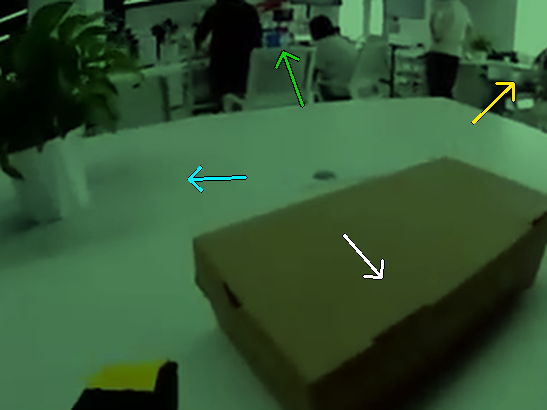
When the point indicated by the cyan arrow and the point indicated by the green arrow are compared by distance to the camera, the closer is the point indicated by the cyan arrow.
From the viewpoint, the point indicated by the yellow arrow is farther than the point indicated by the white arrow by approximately 271 cm.
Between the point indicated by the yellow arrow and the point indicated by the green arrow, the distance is 247 cm.
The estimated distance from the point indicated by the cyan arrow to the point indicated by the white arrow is 48 cm.
